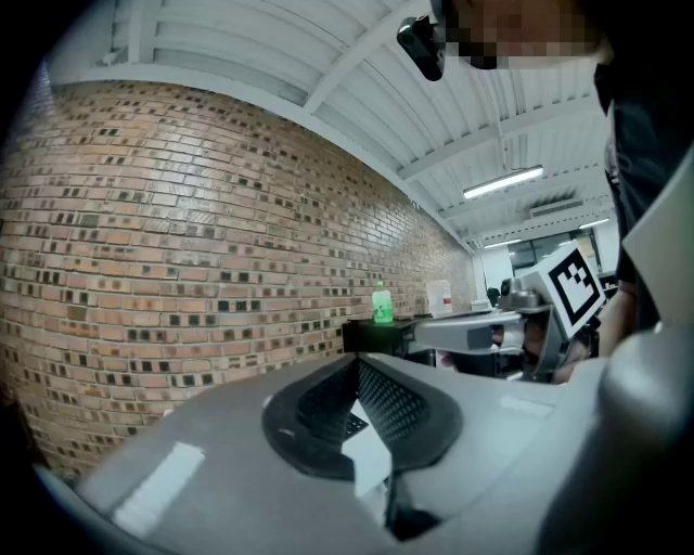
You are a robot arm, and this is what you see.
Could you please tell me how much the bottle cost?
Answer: I can't tell from the photo.
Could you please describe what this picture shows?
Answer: A wide-angle view from a gripper shows a brick wall, a white ceiling with lights, a bottle of green liquid, a black-and-white square marker and part of a person in dark clothing.
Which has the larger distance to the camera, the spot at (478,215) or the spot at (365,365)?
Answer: spot at (478,215)
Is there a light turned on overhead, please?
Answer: Yes, there is.
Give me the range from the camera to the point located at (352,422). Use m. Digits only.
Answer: 0.435
